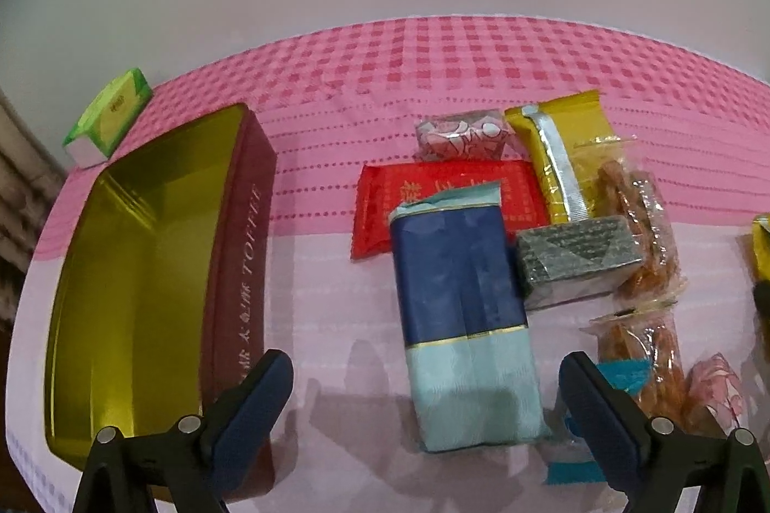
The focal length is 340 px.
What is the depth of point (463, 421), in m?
0.12
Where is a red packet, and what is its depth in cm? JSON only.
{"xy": [378, 207], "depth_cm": 17.7}
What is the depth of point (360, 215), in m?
0.18
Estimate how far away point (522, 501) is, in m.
0.11
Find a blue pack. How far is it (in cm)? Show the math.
Pixel: (462, 319)
Endpoints: (402, 332), (524, 309)
Span in the image = √((524 - 402)² + (332 - 309)²) = 124 px
Actual span ≈ 5.2 cm
Distance from the camera = focal length · actual span / span in the image = 340 · 5.2 / 124 = 14.3 cm
